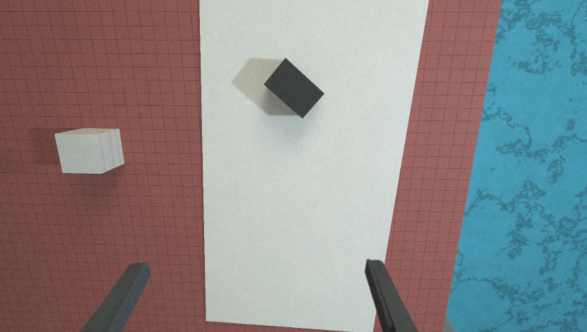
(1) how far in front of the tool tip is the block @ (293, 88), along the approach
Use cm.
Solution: 18
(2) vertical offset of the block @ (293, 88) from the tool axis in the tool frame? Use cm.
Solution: 2 up
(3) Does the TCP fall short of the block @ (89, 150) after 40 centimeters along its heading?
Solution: no
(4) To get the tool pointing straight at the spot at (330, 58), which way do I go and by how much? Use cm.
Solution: 5 to the right, then 4 up
